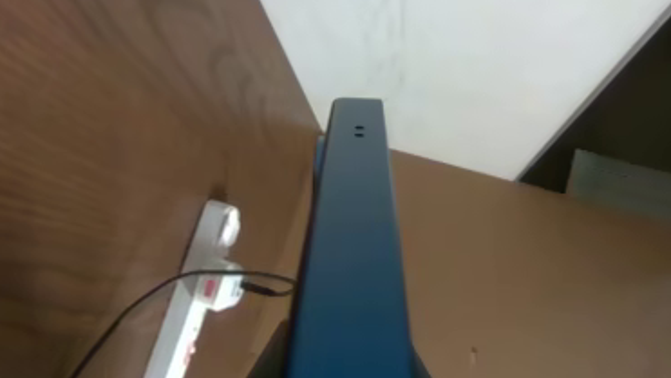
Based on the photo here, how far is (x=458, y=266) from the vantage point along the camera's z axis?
1005mm

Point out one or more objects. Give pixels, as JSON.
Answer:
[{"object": "phone", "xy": [351, 290]}]

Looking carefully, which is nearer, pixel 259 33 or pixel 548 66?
pixel 548 66

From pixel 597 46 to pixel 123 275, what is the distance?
0.448 meters

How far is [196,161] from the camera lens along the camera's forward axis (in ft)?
1.900

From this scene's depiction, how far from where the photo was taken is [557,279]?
972 millimetres

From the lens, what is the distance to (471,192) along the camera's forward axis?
1.028 m

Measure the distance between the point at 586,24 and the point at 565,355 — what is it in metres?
0.644

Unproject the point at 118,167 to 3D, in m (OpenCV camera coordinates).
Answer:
(-0.162, -0.017, 0.443)

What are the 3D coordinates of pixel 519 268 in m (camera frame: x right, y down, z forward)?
(0.308, 0.131, 0.987)

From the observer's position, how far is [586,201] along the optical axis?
0.994 m

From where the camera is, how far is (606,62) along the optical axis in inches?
20.25

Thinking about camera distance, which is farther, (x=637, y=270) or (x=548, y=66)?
(x=637, y=270)

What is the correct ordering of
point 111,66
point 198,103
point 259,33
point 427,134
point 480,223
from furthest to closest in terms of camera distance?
point 480,223 → point 427,134 → point 259,33 → point 198,103 → point 111,66

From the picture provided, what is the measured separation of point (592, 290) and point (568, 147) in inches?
9.26

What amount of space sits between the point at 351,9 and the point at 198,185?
0.770ft

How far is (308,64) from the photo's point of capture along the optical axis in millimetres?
763

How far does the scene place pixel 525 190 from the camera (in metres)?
1.014
